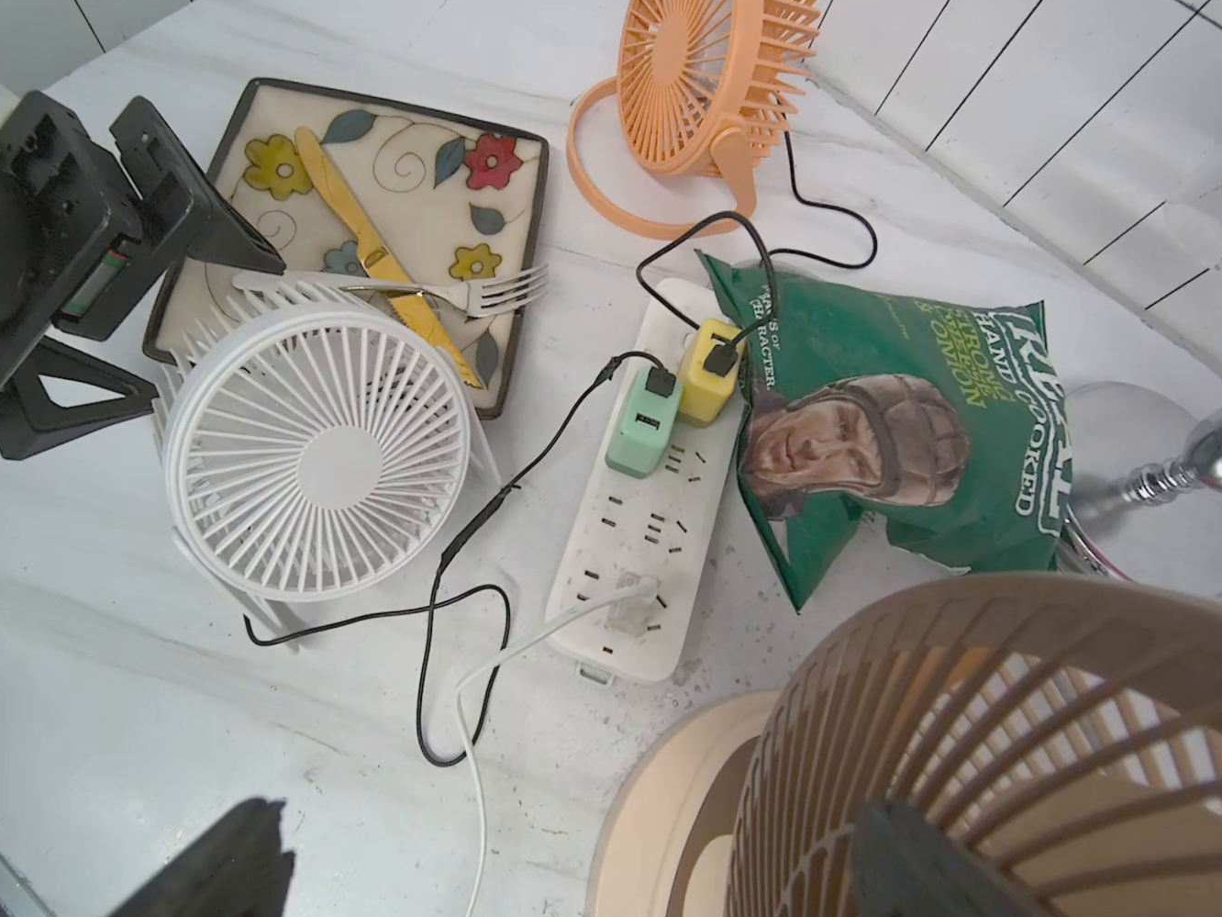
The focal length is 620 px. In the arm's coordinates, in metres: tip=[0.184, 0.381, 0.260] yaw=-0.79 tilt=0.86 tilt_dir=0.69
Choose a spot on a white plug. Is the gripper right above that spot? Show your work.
White plug: pixel (634, 609)
Where the gripper would land: (530, 778)
Error right in the image ≈ 0.050 m
Error up in the image ≈ 0.076 m
Image right, in the arm's axes = (cos(yaw), sin(yaw)) = (cos(-0.79), sin(-0.79)) = (0.704, -0.710)
Image up, in the arm's axes = (-sin(yaw), cos(yaw)) = (0.710, 0.704)
Move = error right × image right + error up × image up = 0.050 × (0.704, -0.710) + 0.076 × (0.710, 0.704) = (0.089, 0.018) m
Goal = tip + move = (0.184, 0.381) + (0.089, 0.018) = (0.273, 0.399) m
Distance to move = √(0.089² + 0.018²) = 0.091 m
Lined up (within 0.02 m)? 0.091 ≥ 0.02, so no
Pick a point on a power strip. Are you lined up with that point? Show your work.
Power strip: pixel (633, 540)
Where the gripper would land: (530, 778)
Error right in the image ≈ 0.050 m
Error up in the image ≈ 0.113 m
Image right, in the arm's axes = (cos(yaw), sin(yaw)) = (cos(-0.79), sin(-0.79)) = (0.704, -0.710)
Image up, in the arm's axes = (-sin(yaw), cos(yaw)) = (0.710, 0.704)
Move = error right × image right + error up × image up = 0.050 × (0.704, -0.710) + 0.113 × (0.710, 0.704) = (0.115, 0.044) m
Goal = tip + move = (0.184, 0.381) + (0.115, 0.044) = (0.299, 0.425) m
Distance to move = √(0.115² + 0.044²) = 0.123 m
Lined up (within 0.02 m)? 0.123 ≥ 0.02, so no
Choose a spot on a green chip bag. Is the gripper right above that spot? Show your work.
Green chip bag: pixel (888, 423)
Where the gripper would land: (530, 778)
Error right in the image ≈ 0.173 m
Error up in the image ≈ 0.158 m
Image right, in the arm's axes = (cos(yaw), sin(yaw)) = (cos(-0.79), sin(-0.79)) = (0.704, -0.710)
Image up, in the arm's axes = (-sin(yaw), cos(yaw)) = (0.710, 0.704)
Move = error right × image right + error up × image up = 0.173 × (0.704, -0.710) + 0.158 × (0.710, 0.704) = (0.234, -0.012) m
Goal = tip + move = (0.184, 0.381) + (0.234, -0.012) = (0.418, 0.369) m
Distance to move = √(0.234² + (-0.012)²) = 0.234 m
Lined up (within 0.02 m)? 0.234 ≥ 0.02, so no
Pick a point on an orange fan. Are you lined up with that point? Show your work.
Orange fan: pixel (708, 52)
Where the gripper would land: (530, 778)
Error right in the image ≈ 0.088 m
Error up in the image ≈ 0.380 m
Image right, in the arm's axes = (cos(yaw), sin(yaw)) = (cos(-0.79), sin(-0.79)) = (0.704, -0.710)
Image up, in the arm's axes = (-sin(yaw), cos(yaw)) = (0.710, 0.704)
Move = error right × image right + error up × image up = 0.088 × (0.704, -0.710) + 0.380 × (0.710, 0.704) = (0.332, 0.205) m
Goal = tip + move = (0.184, 0.381) + (0.332, 0.205) = (0.516, 0.586) m
Distance to move = √(0.332² + 0.205²) = 0.390 m
Lined up (within 0.02 m)? 0.390 ≥ 0.02, so no
